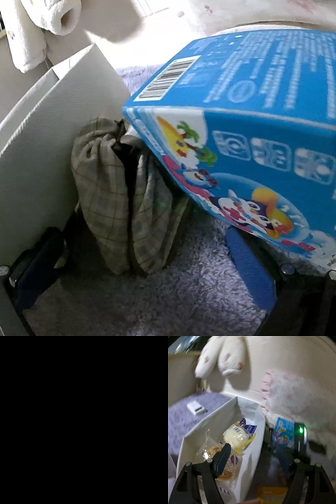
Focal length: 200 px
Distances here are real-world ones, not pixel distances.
Q1. how far is it the spot at (249,277) to the spot at (92,34)
A1. Close to 46.6 centimetres.

Q2. Compare the spot at (5,62) with the spot at (249,277): which one is closer to the camera?
A2. The spot at (249,277).

Q3. whether the spot at (24,81) is farther from the viewer than the spot at (104,39)
(Y/N)
A3. Y

Q4. i need the depth for the spot at (39,84)
A4. The spot at (39,84) sits about 15.4 centimetres away.

Q5. The spot at (243,230) closer than 7 centimetres to the lens? (Y/N)
A5. N

